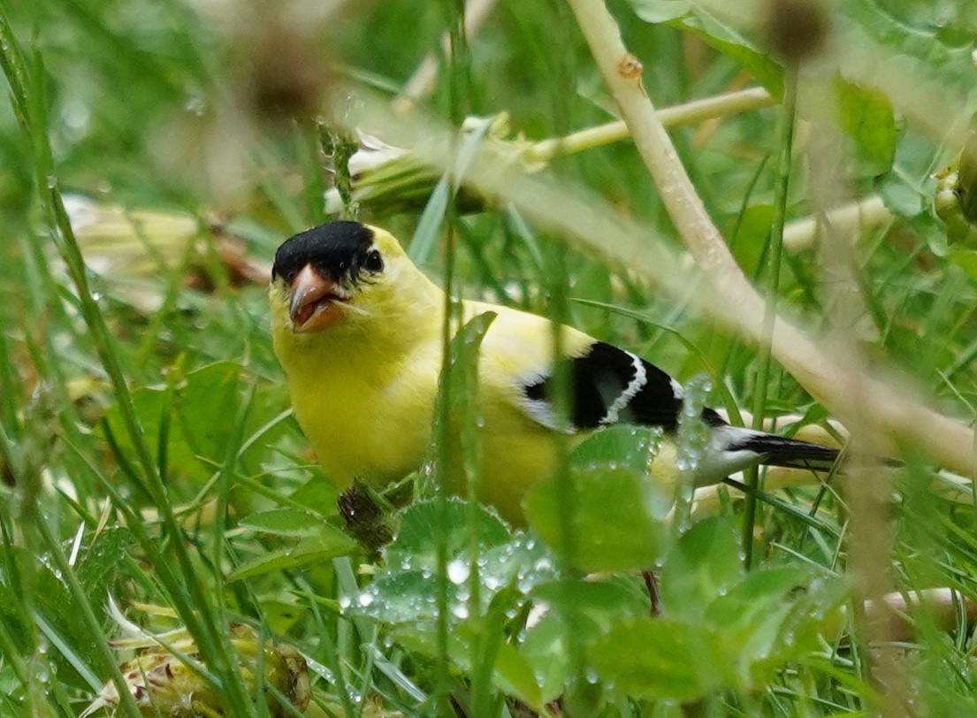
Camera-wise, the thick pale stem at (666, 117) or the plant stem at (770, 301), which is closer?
plant stem
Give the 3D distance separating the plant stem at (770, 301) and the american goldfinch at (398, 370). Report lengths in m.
0.09
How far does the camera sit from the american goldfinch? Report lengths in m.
0.39
